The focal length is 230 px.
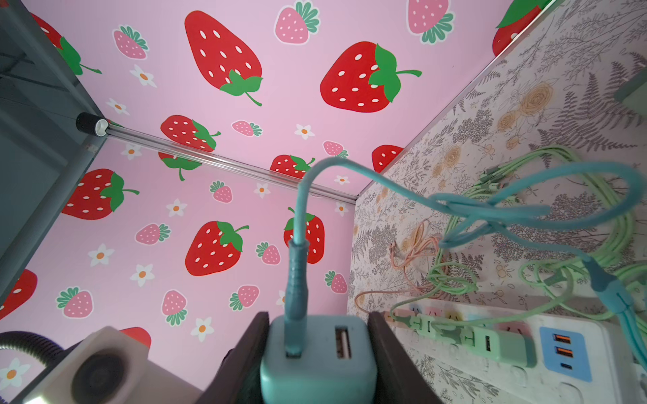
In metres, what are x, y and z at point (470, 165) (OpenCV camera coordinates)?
(0.264, -0.051, 0.397)

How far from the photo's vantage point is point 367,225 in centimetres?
75.9

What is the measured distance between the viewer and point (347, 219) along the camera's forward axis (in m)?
0.960

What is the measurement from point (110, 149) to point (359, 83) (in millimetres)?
884

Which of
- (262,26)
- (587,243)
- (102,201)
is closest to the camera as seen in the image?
(587,243)

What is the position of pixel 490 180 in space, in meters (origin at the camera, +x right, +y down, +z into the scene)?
(0.263, -0.023, 0.348)

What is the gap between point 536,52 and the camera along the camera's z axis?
1.078 feet

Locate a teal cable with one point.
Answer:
[491, 206]

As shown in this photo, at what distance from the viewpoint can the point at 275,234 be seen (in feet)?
2.820

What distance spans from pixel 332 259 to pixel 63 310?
794 millimetres

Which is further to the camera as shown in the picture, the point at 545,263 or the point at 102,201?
the point at 102,201

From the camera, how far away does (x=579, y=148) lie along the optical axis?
0.830ft

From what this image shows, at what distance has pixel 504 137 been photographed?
345 mm

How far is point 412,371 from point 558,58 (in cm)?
43.0

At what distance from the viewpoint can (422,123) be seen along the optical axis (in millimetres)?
585

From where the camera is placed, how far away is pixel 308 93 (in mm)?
575

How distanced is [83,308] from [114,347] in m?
0.776

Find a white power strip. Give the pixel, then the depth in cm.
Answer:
[560, 349], 20.8 cm

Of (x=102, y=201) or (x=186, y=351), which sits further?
(x=102, y=201)
